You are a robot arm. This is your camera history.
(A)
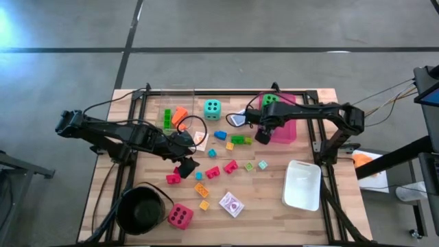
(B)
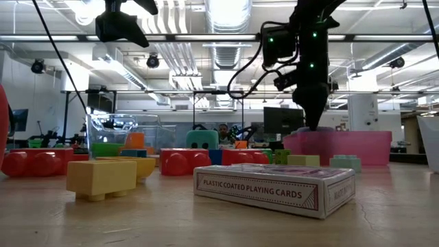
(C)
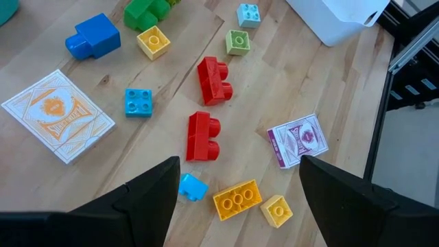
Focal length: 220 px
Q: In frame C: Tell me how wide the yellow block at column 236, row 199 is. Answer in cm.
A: About 3.4 centimetres.
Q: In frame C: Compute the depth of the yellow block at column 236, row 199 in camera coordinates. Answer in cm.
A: About 30.0 centimetres.
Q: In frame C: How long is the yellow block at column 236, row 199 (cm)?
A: About 6.2 centimetres.
